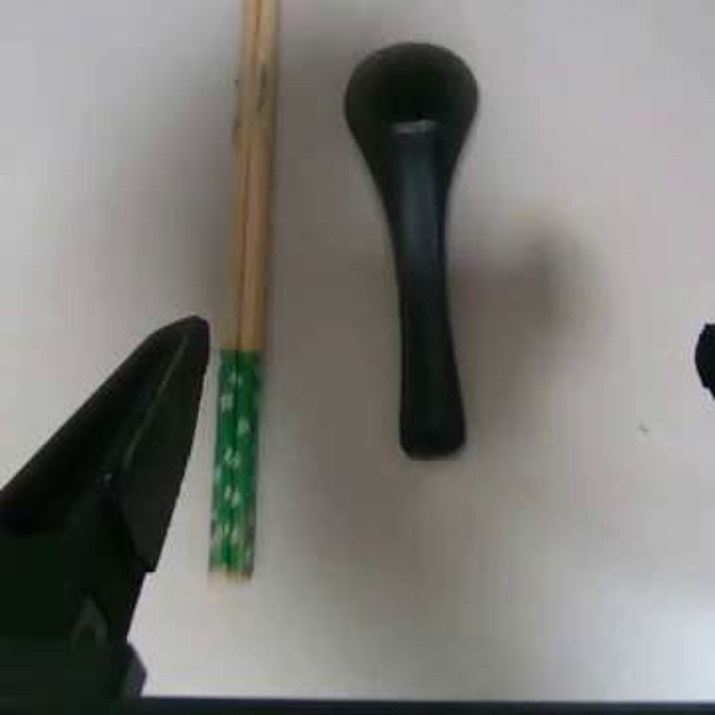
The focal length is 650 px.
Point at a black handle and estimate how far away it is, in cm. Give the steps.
Position in the image: (410, 102)
Opposite edges: (411, 44), (411, 455)
Span in pixels = 455 − 44 = 411 px
True span ≈ 14.3 cm
Depth = focal length × true span / span in pixels = 650 × 14.3 / 411 = 22.6 cm
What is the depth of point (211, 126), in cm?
24.6
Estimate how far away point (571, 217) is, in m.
0.231
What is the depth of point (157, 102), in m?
0.246
